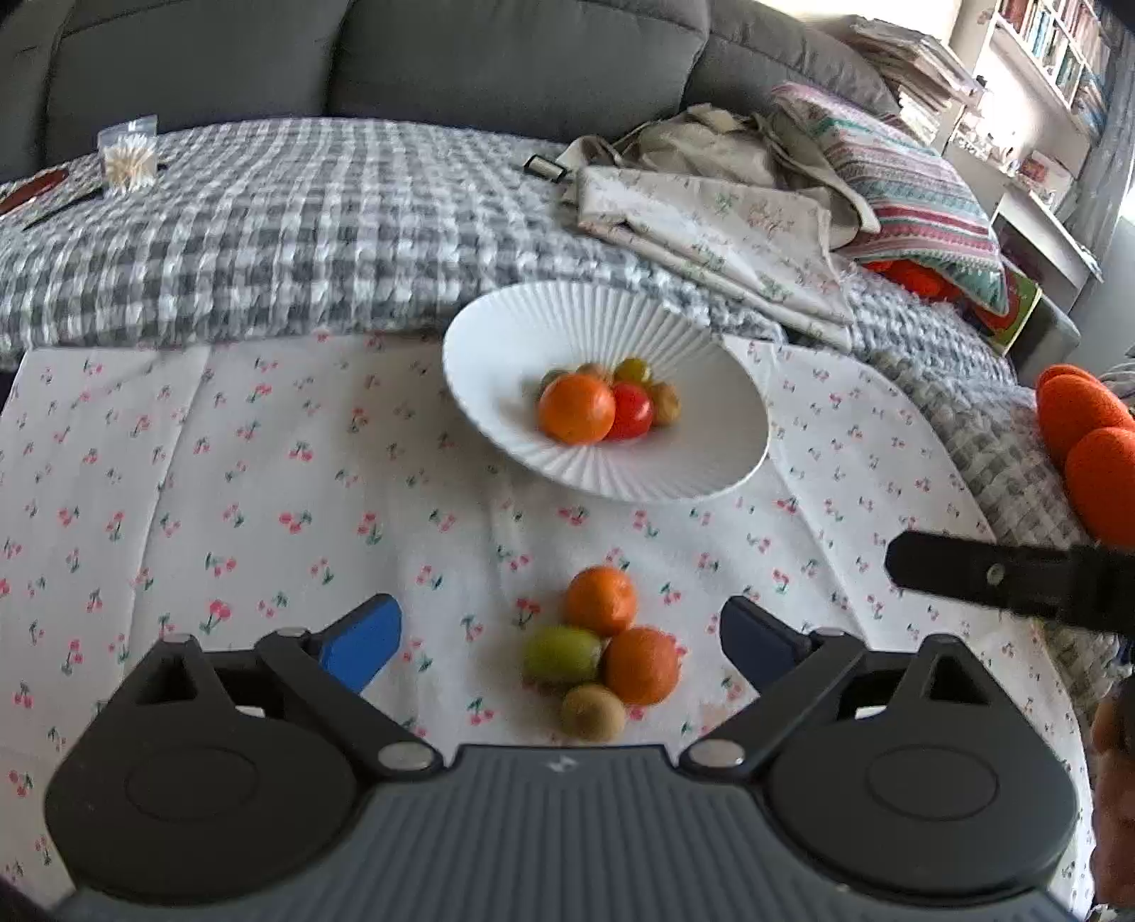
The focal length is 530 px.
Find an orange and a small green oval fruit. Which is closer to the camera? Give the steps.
Orange: pixel (577, 405), depth ≈ 28.9 cm
Small green oval fruit: pixel (561, 654), depth ≈ 22.0 cm
Compare the depths: 22.0 < 28.9
Closer to the camera: small green oval fruit
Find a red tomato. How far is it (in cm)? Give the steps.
Pixel: (632, 401)
Edges: (628, 438), (634, 385)
Size in pixels = √((634 − 628)² + (438 − 385)²) = 53 px
Actual size ≈ 3.4 cm
Depth = focal length × actual size / size in pixels = 530 × 3.4 / 53 = 34.0 cm
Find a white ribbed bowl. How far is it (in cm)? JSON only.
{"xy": [522, 331], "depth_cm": 36.2}
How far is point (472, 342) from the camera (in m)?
0.33
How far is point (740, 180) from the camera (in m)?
0.58
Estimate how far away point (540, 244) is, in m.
0.41
